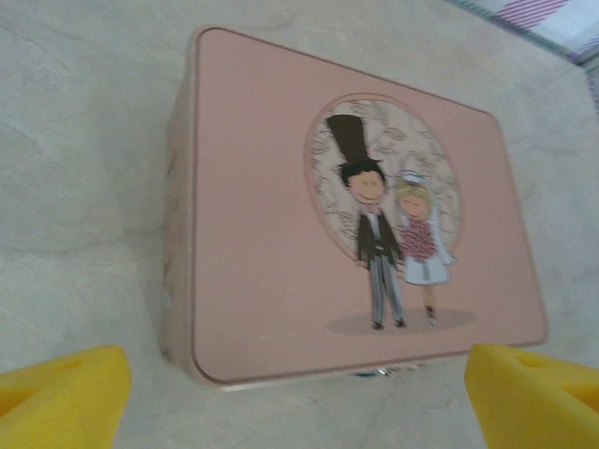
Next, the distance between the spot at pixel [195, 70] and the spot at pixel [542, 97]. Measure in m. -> Approximately 0.549 m.
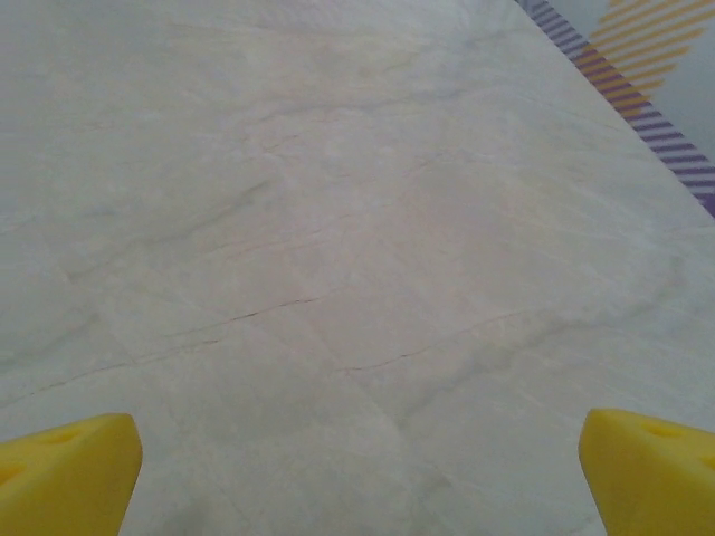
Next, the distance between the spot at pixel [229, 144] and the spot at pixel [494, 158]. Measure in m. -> Approximately 0.146 m.
